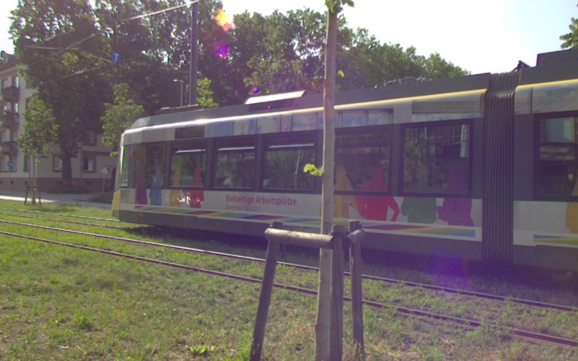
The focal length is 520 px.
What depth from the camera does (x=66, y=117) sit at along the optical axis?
5266 centimetres

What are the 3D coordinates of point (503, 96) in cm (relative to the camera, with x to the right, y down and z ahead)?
(333, -127, 783)

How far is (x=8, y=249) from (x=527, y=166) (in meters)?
10.7

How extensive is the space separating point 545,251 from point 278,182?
758 centimetres

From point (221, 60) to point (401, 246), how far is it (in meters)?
64.0

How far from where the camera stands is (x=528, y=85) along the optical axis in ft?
25.1

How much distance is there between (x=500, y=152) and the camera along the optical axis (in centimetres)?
1036

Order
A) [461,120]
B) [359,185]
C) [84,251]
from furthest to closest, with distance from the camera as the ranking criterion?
[84,251], [359,185], [461,120]

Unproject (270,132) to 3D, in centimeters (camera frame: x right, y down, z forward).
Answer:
(-40, -104, 1141)

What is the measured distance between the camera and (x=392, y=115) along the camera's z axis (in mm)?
9261

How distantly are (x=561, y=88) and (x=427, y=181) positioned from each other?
252 centimetres

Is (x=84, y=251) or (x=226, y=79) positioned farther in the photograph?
(x=226, y=79)

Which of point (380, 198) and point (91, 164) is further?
point (91, 164)

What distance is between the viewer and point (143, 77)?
54.9 m

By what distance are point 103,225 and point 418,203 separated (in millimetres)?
13488

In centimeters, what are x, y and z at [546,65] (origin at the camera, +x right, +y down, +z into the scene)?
(396, -171, 770)

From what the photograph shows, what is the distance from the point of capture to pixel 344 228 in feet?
32.6

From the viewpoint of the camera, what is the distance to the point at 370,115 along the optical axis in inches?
379

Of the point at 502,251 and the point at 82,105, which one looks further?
the point at 82,105

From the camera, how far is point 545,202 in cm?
740

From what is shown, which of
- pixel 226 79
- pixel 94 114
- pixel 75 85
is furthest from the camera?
pixel 226 79

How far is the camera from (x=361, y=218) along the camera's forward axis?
31.6 ft

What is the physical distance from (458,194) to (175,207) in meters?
7.85
